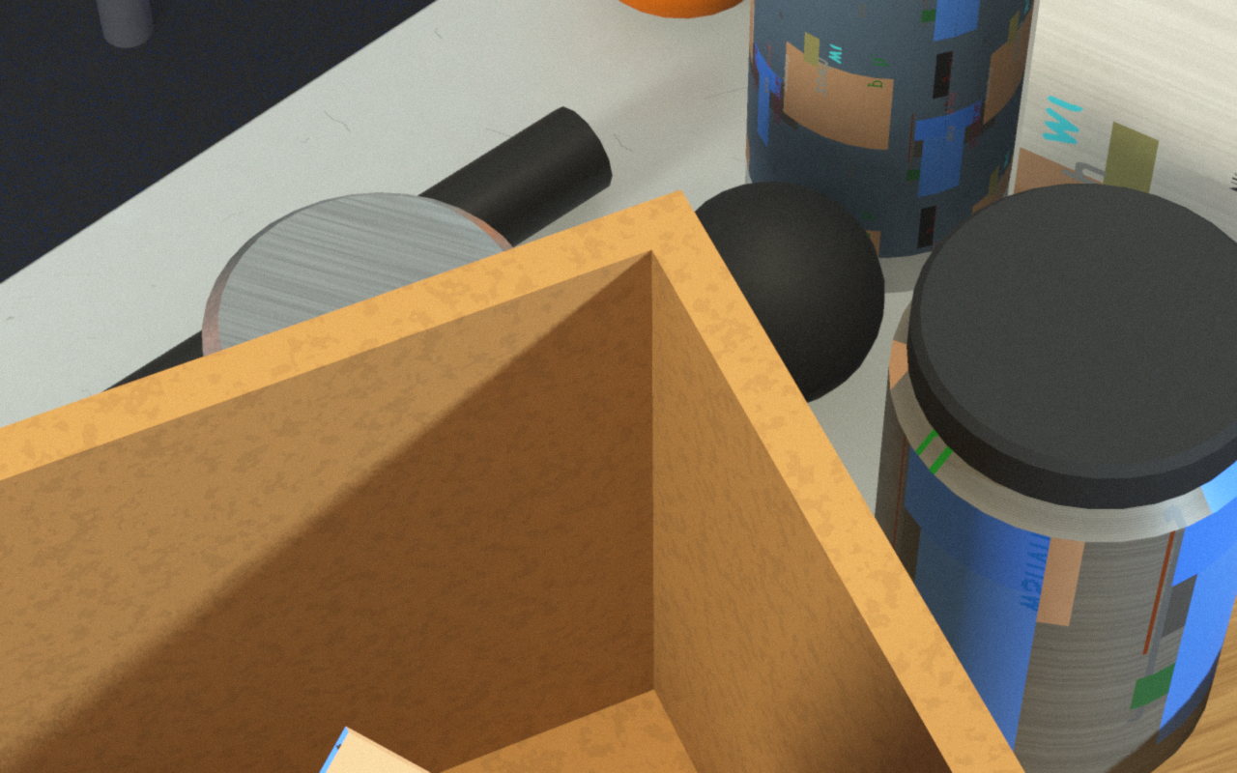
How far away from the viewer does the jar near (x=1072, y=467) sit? Roughly 64.3 cm
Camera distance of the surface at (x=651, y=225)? Roughly 63.3 cm
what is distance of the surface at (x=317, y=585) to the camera Roughly 67.0 cm
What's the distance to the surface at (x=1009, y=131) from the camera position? Roughly 81.7 cm
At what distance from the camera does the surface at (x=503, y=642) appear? Roughly 71.9 cm
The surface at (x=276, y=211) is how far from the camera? Roughly 85.9 cm
